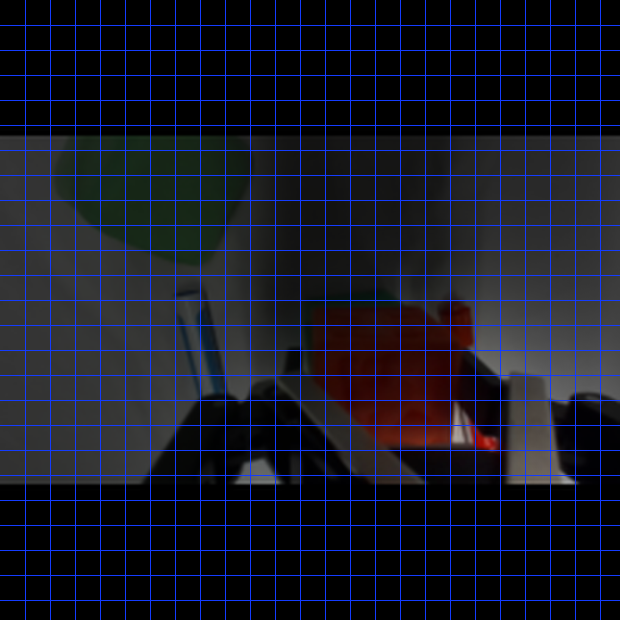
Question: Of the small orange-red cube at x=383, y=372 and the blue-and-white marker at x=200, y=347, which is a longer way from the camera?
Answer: the blue-and-white marker

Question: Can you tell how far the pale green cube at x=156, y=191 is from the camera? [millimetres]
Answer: about 167 mm

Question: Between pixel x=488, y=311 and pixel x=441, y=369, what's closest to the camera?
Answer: pixel x=441, y=369

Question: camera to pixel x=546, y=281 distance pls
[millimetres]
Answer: about 214 mm

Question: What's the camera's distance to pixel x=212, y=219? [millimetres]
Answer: about 191 mm

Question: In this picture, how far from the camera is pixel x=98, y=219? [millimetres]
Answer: about 163 mm

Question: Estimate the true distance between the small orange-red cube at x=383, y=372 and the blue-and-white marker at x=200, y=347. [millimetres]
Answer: about 130 mm

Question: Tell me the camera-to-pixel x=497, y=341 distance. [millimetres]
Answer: about 224 mm

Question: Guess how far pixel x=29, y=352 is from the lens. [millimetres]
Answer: about 226 mm

